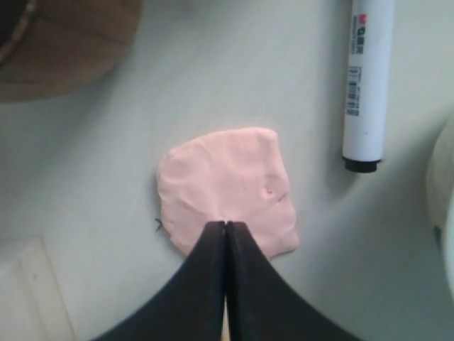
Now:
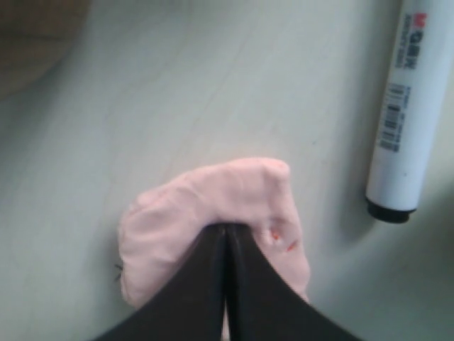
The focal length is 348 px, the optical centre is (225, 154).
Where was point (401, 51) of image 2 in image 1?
[353, 42]
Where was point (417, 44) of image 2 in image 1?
[362, 35]
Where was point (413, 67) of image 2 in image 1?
[361, 52]
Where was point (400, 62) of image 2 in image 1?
[353, 50]
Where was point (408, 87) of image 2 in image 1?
[360, 67]
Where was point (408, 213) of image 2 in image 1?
[375, 163]
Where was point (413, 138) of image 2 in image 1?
[368, 104]
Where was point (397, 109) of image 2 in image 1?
[354, 84]
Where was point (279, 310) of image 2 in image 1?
on the gripper
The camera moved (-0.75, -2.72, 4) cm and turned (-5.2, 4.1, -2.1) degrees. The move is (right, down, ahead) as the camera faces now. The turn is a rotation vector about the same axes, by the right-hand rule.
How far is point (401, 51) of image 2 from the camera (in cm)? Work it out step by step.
In image 1: (353, 42)
Lens distortion: small
Corrected for the turn = (353, 42) rotated by (5.2, -4.1, 2.1) degrees = (334, 14)
Parallax in x = 334 - 401 = -67 px
Pixels from centre = 334 - 225 = 109 px
Depth = (focal length * move right - pixels from centre * move ahead) / parallax = (348 * (-0.75) - 109 * 4) / (-67) = (-261 - 436) / (-67) = -697 / (-67) = 10.4 cm
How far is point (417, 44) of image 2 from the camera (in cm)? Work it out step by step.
In image 1: (362, 35)
Lens distortion: small
Corrected for the turn = (362, 35) rotated by (5.2, -4.1, 2.1) degrees = (343, 7)
Parallax in x = 343 - 417 = -74 px
Pixels from centre = 343 - 225 = 118 px
Depth = (focal length * move right - pixels from centre * move ahead) / parallax = (348 * (-0.75) - 118 * 4) / (-74) = (-261 - 472) / (-74) = -733 / (-74) = 9.9 cm
